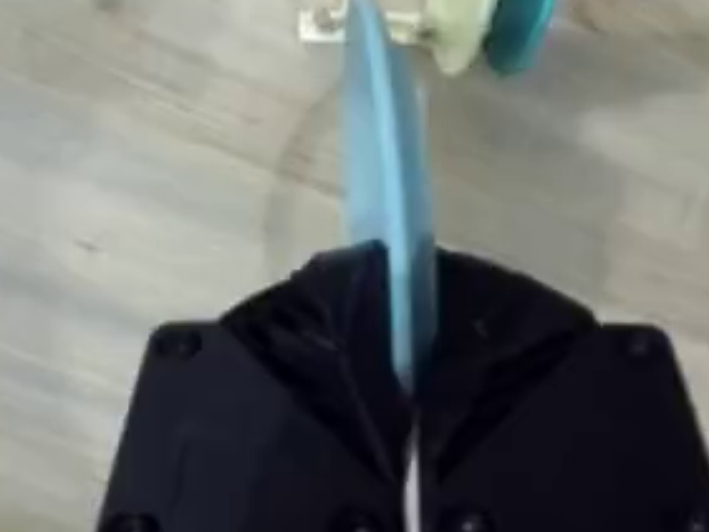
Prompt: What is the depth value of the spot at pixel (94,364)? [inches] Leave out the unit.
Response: 20.6

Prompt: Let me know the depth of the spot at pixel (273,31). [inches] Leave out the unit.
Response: 19.2

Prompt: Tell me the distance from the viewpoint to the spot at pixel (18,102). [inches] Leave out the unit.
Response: 19.4

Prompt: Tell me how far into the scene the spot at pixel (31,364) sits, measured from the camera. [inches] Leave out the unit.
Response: 20.5

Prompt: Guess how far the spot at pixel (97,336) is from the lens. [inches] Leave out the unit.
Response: 20.4

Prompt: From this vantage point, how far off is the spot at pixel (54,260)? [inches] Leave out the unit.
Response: 20.1

